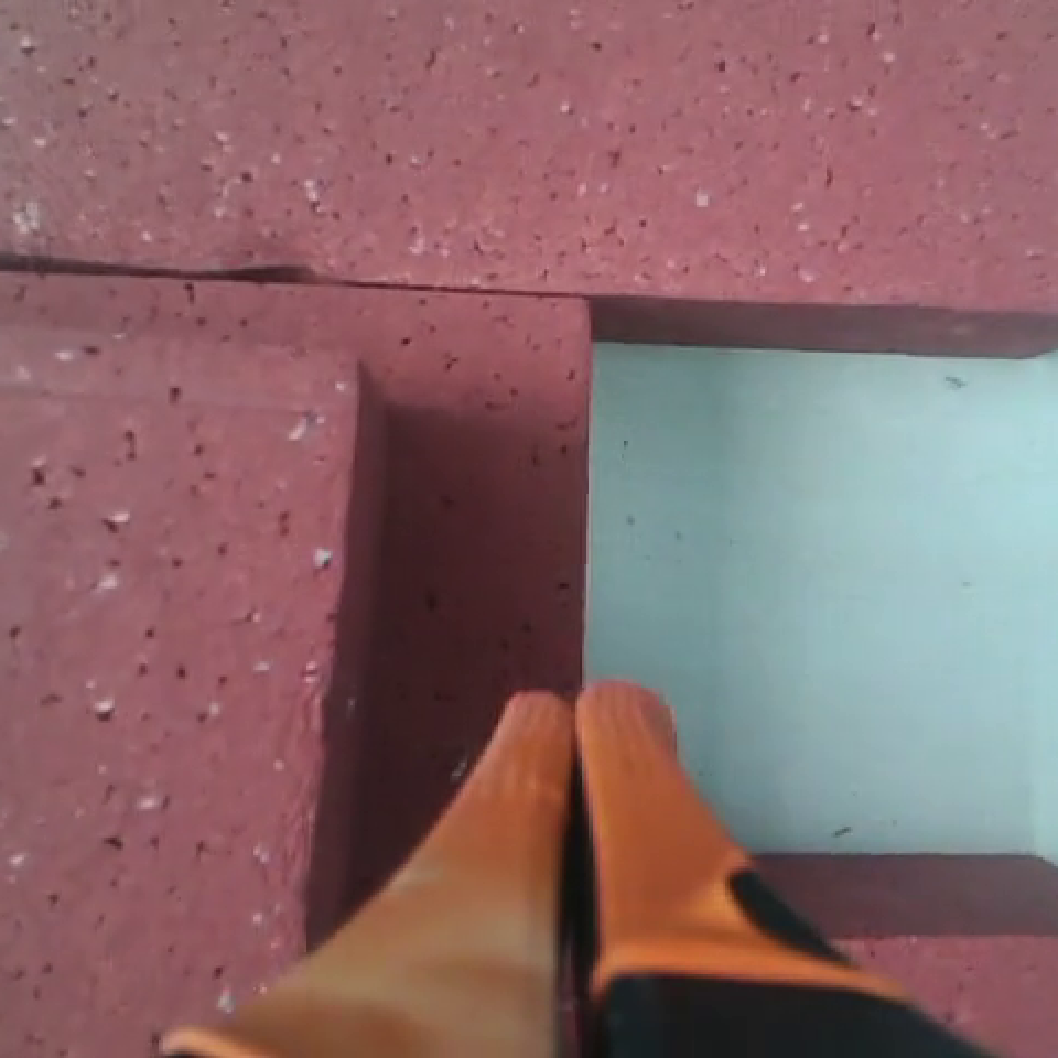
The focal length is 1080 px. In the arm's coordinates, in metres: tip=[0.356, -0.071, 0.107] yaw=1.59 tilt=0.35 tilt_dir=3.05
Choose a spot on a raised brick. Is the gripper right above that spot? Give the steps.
Raised brick: pixel (106, 660)
Where the gripper would land: (556, 649)
Error right in the picture ≈ -0.062 m
Error up in the picture ≈ 0.006 m
Picture right, in the arm's axes = (cos(yaw), sin(yaw)) = (cos(1.59), sin(1.59)) = (-0.019, 1.000)
Picture up, in the arm's axes = (-sin(yaw), cos(yaw)) = (-1.000, -0.019)
Move = error right × picture right + error up × picture up = -0.062 × (-0.019, 1.000) + 0.006 × (-1.000, -0.019) = (-0.005, -0.062) m
Goal = tip + move = (0.356, -0.071) + (-0.005, -0.062) = (0.351, -0.133) m
Length of the move = √((-0.005)² + (-0.062)²) = 0.062 m
Lined up (within 0.02 m)? 0.062 ≥ 0.02, so no
